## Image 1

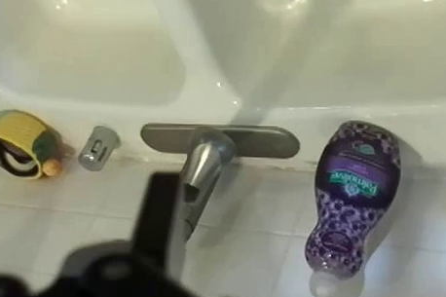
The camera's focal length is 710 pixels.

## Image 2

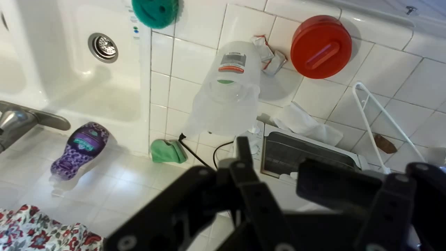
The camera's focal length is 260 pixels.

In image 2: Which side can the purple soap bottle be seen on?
Left

